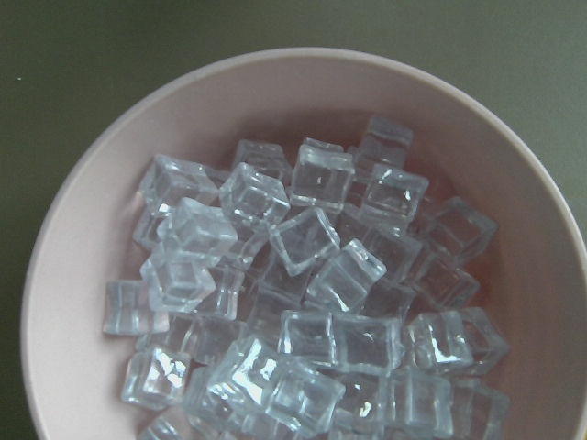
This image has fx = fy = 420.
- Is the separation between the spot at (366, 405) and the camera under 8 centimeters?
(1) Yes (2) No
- (2)
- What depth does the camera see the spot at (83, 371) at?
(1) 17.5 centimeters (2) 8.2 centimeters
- (1)
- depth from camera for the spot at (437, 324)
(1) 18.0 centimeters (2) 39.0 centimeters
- (1)
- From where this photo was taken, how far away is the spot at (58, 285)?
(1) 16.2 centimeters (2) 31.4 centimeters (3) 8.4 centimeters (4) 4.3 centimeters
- (1)
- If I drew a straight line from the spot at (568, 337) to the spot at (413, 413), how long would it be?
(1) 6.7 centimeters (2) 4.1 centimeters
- (1)
